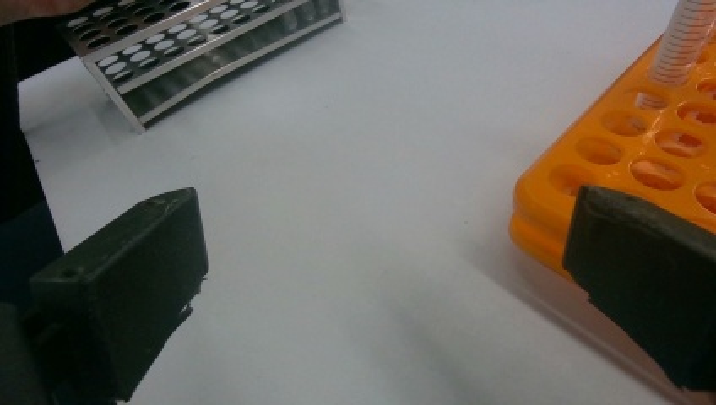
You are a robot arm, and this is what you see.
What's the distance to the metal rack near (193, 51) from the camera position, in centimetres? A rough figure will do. 32 centimetres
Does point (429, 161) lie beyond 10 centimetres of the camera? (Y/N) Y
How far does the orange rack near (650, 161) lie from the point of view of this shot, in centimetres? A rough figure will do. 15 centimetres
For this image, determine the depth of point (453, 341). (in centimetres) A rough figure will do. 16 centimetres
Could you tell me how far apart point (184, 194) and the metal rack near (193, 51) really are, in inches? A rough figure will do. 11 inches
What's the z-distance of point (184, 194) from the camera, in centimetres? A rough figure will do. 8 centimetres
